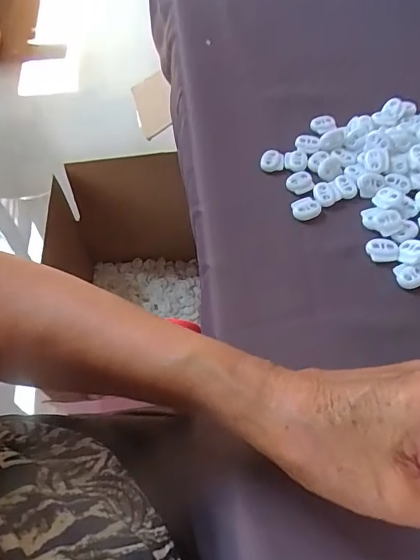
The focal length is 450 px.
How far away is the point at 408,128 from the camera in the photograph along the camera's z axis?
0.382 metres

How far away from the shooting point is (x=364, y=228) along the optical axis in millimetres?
338

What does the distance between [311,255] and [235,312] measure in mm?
71

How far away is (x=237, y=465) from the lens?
0.842 feet

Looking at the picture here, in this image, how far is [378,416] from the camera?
7.27 inches

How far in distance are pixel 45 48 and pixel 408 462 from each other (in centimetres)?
167.0

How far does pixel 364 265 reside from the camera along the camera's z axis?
32.2 centimetres

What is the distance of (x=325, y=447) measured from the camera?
186 mm

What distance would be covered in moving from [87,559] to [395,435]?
0.533 ft

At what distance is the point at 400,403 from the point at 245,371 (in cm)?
6.9

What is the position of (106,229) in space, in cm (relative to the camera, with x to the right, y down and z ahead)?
(-19.8, -9.6, 85.0)

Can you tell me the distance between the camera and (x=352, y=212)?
0.347 metres

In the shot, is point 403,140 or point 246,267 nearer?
point 246,267

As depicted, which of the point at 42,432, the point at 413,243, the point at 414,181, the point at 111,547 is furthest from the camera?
the point at 414,181

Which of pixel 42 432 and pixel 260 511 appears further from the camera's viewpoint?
pixel 42 432

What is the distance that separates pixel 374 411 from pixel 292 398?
3.4cm

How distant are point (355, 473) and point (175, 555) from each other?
141mm

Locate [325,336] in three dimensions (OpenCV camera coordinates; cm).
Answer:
(7.7, 3.8, 29.9)

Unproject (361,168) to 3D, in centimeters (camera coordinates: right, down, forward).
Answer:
(12.5, -9.3, 37.0)

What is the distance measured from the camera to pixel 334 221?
13.56 inches

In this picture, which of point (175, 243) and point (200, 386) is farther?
point (175, 243)

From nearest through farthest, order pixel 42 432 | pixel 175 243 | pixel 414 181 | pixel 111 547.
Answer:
1. pixel 111 547
2. pixel 42 432
3. pixel 414 181
4. pixel 175 243

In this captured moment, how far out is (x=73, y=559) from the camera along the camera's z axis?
0.722ft
